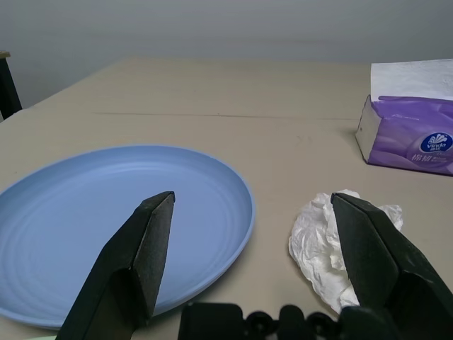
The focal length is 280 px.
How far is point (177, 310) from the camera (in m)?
0.160
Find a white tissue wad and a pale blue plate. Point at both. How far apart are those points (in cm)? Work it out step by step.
White tissue wad: pixel (315, 248), depth ≈ 17.9 cm
Pale blue plate: pixel (60, 212), depth ≈ 22.5 cm
Offset in the image plane ≈ 19.3 cm
Depth offset = 22.5 − 17.9 = 4.6 cm
Distance = √(offset in the image plane² + depth offset²) = √(19.3² + 4.6²) = 19.8 cm
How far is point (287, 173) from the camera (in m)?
0.297
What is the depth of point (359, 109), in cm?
50.4
